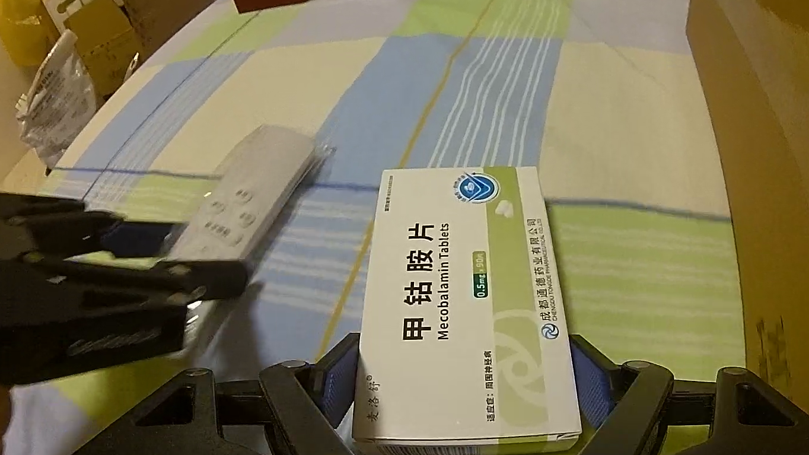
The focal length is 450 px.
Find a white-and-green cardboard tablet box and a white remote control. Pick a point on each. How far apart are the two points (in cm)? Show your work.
White-and-green cardboard tablet box: at (465, 369), depth ≈ 12.3 cm
White remote control: at (264, 168), depth ≈ 22.8 cm
Gap in the image plane ≈ 13.6 cm
Depth gap = 22.8 − 12.3 = 10.5 cm
Straight-line distance = √(gap in the image plane² + depth gap²) = √(13.6² + 10.5²) = 17.2 cm
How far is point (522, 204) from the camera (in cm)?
16.3
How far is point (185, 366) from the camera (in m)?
0.172
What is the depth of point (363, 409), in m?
0.116
